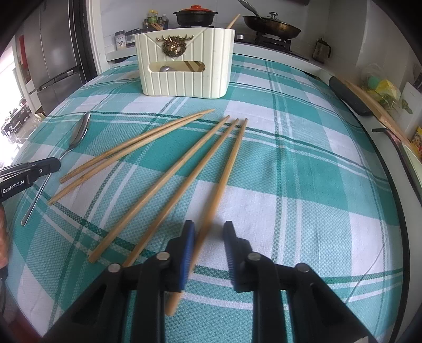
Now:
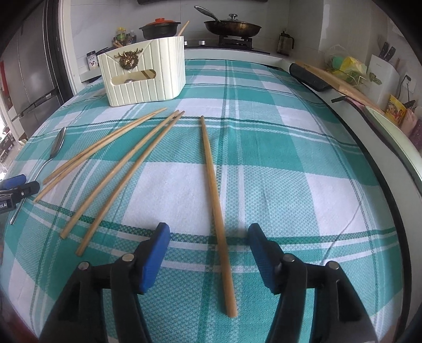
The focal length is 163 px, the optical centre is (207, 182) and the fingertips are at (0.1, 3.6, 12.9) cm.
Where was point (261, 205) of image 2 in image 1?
[314, 245]
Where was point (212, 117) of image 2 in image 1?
[266, 132]
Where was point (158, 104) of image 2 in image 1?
[202, 102]
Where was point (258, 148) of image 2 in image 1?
[313, 180]
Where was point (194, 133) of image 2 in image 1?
[251, 150]
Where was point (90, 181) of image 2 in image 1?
[125, 193]
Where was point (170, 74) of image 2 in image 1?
[221, 71]
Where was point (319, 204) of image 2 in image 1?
[355, 246]
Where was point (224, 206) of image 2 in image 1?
[283, 245]
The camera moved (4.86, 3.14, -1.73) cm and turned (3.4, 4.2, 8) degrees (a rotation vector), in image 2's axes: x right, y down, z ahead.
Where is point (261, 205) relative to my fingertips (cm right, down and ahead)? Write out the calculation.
Same point in image 1: (314, 245)
Lens distortion: too large to triangulate
Depth by eye ≈ 13.9 cm
Right of the camera ≈ 4.8 cm
Down from the camera ≈ 2.0 cm
From the fingertips = (right, down, depth) − fingertips = (4.8, 2.0, 13.9) − (0.1, 3.6, 12.9) = (4.7, -1.6, 1.0) cm
Between the fingers? maybe
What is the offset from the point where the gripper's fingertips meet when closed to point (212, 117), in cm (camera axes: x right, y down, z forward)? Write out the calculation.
Same point in image 1: (266, 132)
Lens distortion: too large to triangulate
Depth by eye ≈ 23.0 cm
Right of the camera ≈ 0.6 cm
Down from the camera ≈ -9.7 cm
From the fingertips = (right, down, depth) − fingertips = (0.6, -9.7, 23.0) − (0.1, 3.6, 12.9) = (0.5, -13.3, 10.1) cm
Between the fingers? no
